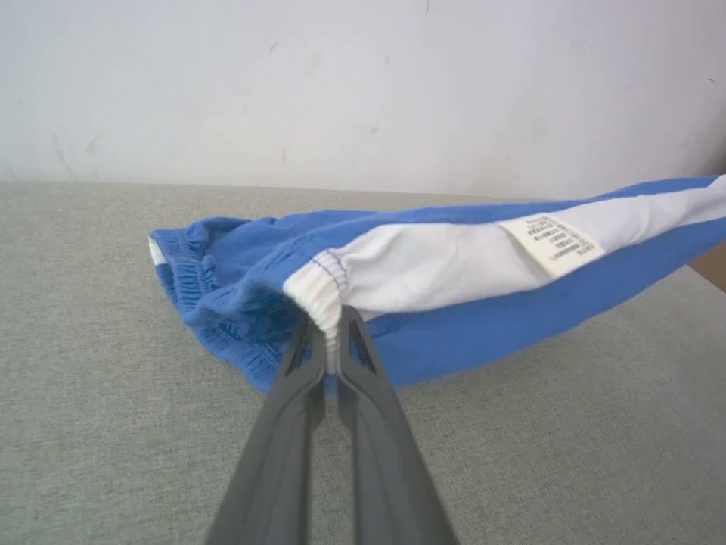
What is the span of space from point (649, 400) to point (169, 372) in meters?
0.348

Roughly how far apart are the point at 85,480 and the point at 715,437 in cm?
42.2

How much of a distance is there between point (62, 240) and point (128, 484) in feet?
0.658

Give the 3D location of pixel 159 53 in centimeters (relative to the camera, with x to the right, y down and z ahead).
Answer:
(-21.9, -23.7, 39.4)

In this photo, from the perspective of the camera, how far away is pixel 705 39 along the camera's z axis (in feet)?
2.104

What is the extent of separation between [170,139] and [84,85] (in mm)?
100

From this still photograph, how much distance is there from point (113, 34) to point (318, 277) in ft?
1.451

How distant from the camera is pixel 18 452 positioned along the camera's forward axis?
15.4 centimetres

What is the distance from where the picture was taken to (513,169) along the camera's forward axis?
2.258 ft

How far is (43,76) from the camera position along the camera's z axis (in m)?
0.367

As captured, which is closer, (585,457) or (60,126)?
(585,457)

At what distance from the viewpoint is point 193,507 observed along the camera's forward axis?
0.158 m

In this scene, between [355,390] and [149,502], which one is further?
[149,502]

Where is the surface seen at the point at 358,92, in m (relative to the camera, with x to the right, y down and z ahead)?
(-0.007, -0.236, 0.499)

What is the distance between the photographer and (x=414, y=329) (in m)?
0.136

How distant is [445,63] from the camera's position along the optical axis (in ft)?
1.687

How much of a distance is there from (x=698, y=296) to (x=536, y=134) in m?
0.346

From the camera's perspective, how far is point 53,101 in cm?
38.4

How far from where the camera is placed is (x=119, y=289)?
0.783 ft

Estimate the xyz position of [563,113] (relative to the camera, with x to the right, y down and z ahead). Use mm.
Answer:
(336, -267, 643)

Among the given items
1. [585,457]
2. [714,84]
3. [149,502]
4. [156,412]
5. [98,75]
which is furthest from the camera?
[714,84]

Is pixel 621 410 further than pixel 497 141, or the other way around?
pixel 497 141

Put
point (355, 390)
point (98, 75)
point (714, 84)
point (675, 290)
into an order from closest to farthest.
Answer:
1. point (355, 390)
2. point (98, 75)
3. point (675, 290)
4. point (714, 84)
